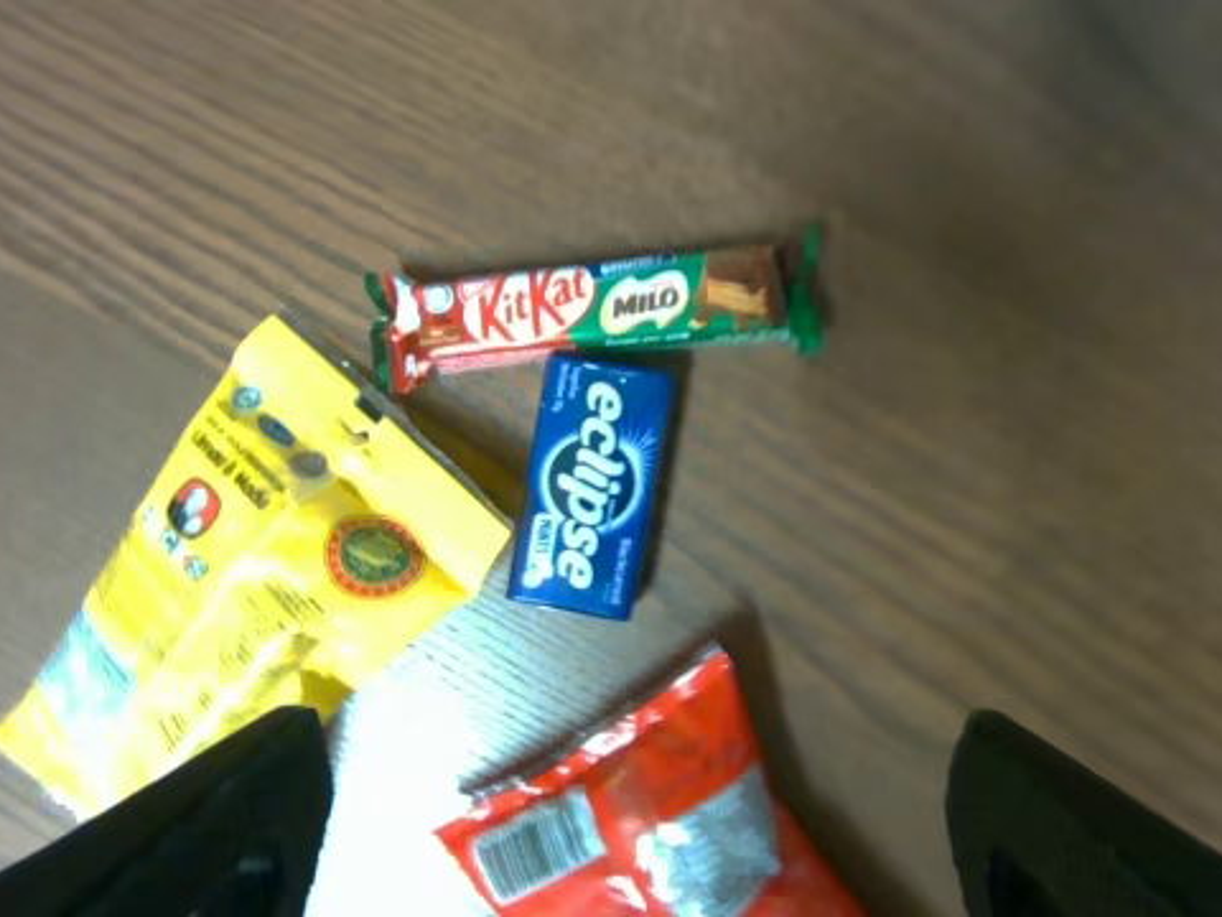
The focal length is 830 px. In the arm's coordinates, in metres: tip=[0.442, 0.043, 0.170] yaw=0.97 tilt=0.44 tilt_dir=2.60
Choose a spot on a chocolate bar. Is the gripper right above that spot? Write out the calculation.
Chocolate bar: pixel (691, 296)
Spot straight below the gripper: (642, 561)
Offset right in the image ≈ 0.014 m
Offset up in the image ≈ 0.081 m
Image right, in the arm's axes = (cos(yaw), sin(yaw)) = (cos(0.97), sin(0.97)) = (0.565, 0.825)
Image up, in the arm's axes = (-sin(yaw), cos(yaw)) = (-0.825, 0.565)
Move = offset right × image right + offset up × image up = 0.014 × (0.565, 0.825) + 0.081 × (-0.825, 0.565) = (-0.059, 0.057) m
New position = tip + move = (0.442, 0.043) + (-0.059, 0.057) = (0.383, 0.100) m
Distance to move = √((-0.059)² + 0.057²) = 0.082 m
Lined up (within 0.02 m)? 0.082 ≥ 0.02, so no
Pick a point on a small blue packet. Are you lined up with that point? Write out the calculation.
Small blue packet: pixel (607, 398)
Spot straight below the gripper: (642, 561)
Offset right in the image ≈ -0.011 m
Offset up in the image ≈ 0.050 m
Image right, in the arm's axes = (cos(yaw), sin(yaw)) = (cos(0.97), sin(0.97)) = (0.565, 0.825)
Image up, in the arm's axes = (-sin(yaw), cos(yaw)) = (-0.825, 0.565)
Move = offset right × image right + offset up × image up = -0.011 × (0.565, 0.825) + 0.050 × (-0.825, 0.565) = (-0.047, 0.019) m
New position = tip + move = (0.442, 0.043) + (-0.047, 0.019) = (0.395, 0.062) m
Distance to move = √((-0.047)² + 0.019²) = 0.051 m
Lined up (within 0.02 m)? 0.051 ≥ 0.02, so no
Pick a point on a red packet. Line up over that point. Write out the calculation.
Red packet: pixel (645, 829)
Spot straight below the gripper: (642, 561)
Offset right in the image ≈ 0.001 m
Offset up in the image ≈ -0.074 m
Image right, in the arm's axes = (cos(yaw), sin(yaw)) = (cos(0.97), sin(0.97)) = (0.565, 0.825)
Image up, in the arm's axes = (-sin(yaw), cos(yaw)) = (-0.825, 0.565)
Move = offset right × image right + offset up × image up = 0.001 × (0.565, 0.825) + (-0.074) × (-0.825, 0.565) = (0.062, -0.041) m
New position = tip + move = (0.442, 0.043) + (0.062, -0.041) = (0.504, 0.002) m
Distance to move = √(0.062² + (-0.041)²) = 0.074 m
Lined up already (within 0.02 m)? 0.074 ≥ 0.02, so no
